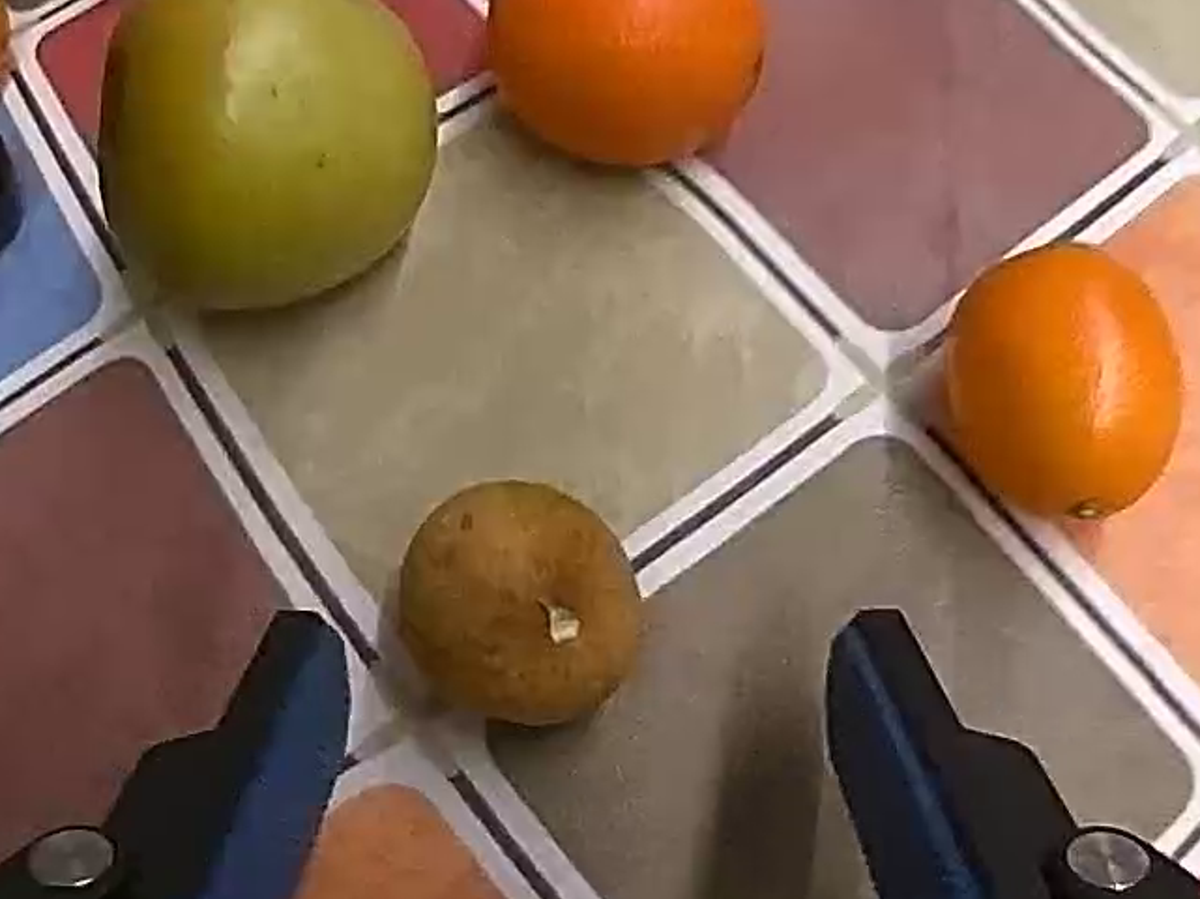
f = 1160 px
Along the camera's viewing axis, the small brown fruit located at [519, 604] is 12.2 centimeters out.
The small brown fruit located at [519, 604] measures 2.8 centimeters across.
